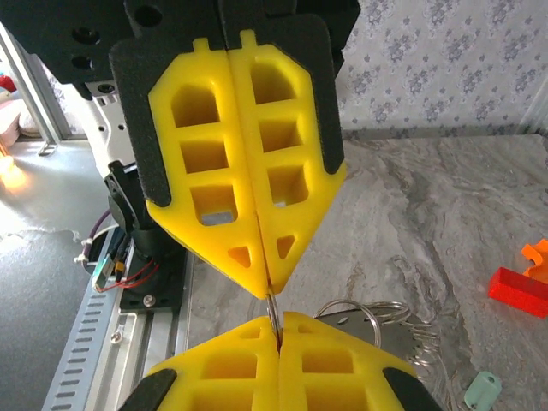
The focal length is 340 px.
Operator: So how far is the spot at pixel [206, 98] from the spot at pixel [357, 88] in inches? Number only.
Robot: 25.4
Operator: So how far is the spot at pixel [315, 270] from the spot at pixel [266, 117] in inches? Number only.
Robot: 14.8
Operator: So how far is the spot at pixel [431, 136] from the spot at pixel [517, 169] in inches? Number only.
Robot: 7.8
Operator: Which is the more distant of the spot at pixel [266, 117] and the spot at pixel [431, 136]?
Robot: spot at pixel [431, 136]
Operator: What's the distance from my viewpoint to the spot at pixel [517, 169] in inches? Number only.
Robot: 24.0
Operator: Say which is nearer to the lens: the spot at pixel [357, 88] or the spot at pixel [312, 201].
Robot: spot at pixel [312, 201]
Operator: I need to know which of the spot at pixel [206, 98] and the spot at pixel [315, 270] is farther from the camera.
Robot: spot at pixel [315, 270]
